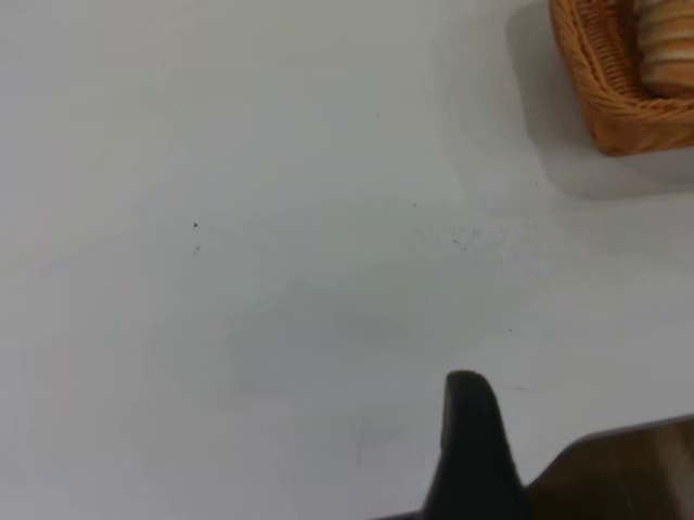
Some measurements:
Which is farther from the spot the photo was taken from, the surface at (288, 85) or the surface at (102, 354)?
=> surface at (288, 85)
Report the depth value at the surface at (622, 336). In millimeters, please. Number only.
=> 440
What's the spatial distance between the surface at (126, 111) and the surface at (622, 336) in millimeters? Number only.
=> 414
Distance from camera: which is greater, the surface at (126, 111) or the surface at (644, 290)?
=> surface at (126, 111)
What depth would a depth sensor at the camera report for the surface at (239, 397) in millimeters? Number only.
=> 432
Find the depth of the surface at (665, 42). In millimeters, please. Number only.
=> 491
